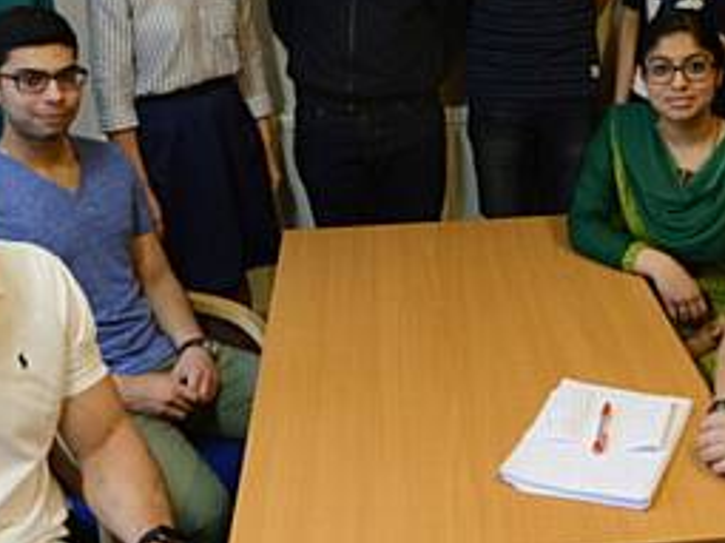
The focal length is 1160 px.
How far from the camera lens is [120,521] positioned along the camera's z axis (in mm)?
1750

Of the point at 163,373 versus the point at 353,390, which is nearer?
the point at 353,390

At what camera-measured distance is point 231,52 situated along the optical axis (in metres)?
2.84

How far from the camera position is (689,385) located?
179cm

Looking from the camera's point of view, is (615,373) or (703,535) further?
(615,373)

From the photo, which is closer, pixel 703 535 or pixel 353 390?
pixel 703 535

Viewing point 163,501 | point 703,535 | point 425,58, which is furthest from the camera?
point 425,58

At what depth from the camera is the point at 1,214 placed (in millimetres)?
2168

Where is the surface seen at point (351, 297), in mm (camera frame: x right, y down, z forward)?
(-18, 47, 2208)

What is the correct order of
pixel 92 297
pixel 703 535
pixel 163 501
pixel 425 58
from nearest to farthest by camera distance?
1. pixel 703 535
2. pixel 163 501
3. pixel 92 297
4. pixel 425 58

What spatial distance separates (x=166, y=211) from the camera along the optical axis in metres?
2.93

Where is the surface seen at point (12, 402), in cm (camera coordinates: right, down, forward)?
(-47, 18, 167)

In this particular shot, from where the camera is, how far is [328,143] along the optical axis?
2.94 meters

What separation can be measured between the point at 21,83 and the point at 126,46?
0.65 metres

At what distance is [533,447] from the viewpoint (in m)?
1.63

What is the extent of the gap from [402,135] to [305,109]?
10.1 inches

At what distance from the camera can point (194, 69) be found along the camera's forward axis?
2793mm

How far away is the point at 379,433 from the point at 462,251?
766 mm

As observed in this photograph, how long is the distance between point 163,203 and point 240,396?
0.75 metres

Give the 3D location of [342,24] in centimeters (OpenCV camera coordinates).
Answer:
(-5, -61, 283)

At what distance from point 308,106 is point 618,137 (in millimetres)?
951

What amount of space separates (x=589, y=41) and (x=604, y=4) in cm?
20

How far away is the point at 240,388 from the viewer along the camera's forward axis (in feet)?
7.75
